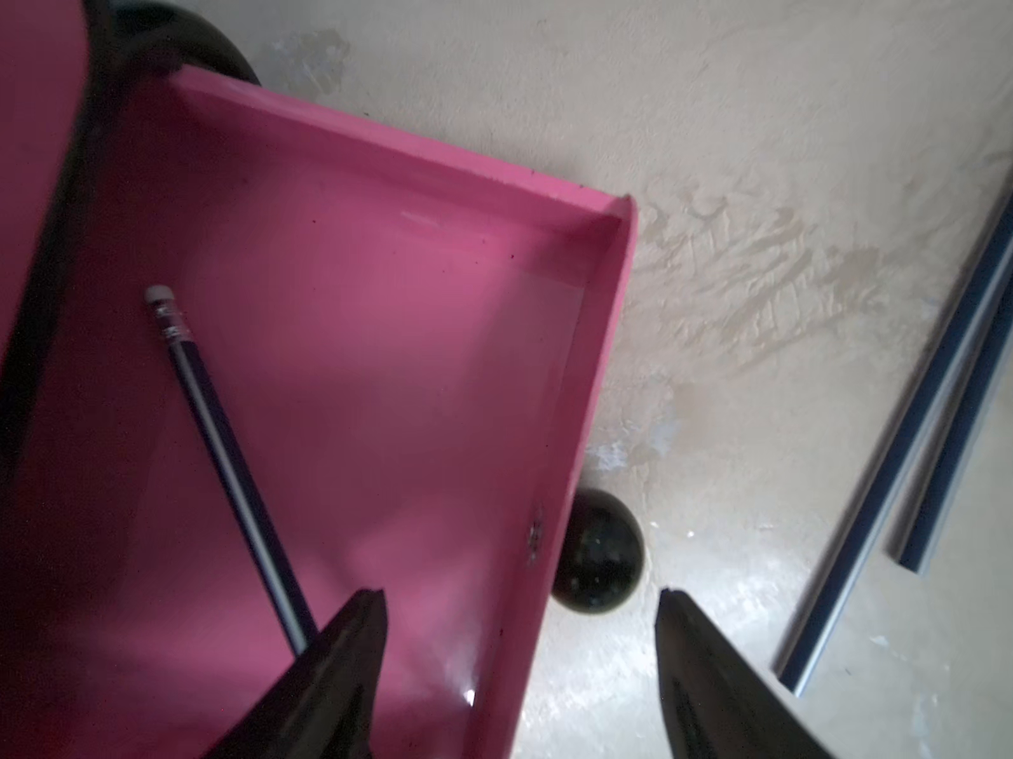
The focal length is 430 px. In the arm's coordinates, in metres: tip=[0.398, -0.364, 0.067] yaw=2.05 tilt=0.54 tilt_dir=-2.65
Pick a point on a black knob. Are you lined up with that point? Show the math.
Black knob: pixel (598, 555)
Spot straight below the gripper: (531, 596)
Gap right in the image ≈ 0.018 m
Gap up in the image ≈ 0.006 m
Image right, in the arm's axes = (cos(yaw), sin(yaw)) = (cos(2.05), sin(2.05)) = (-0.461, 0.887)
Image up, in the arm's axes = (-sin(yaw), cos(yaw)) = (-0.887, -0.461)
Move = gap right × image right + gap up × image up = 0.018 × (-0.461, 0.887) + 0.006 × (-0.887, -0.461) = (-0.014, 0.013) m
Target = tip + move = (0.398, -0.364) + (-0.014, 0.013) = (0.384, -0.351) m
Distance to move = √((-0.014)² + 0.013²) = 0.019 m
Lined up (within 0.02 m)? 0.019 < 0.02, so yes
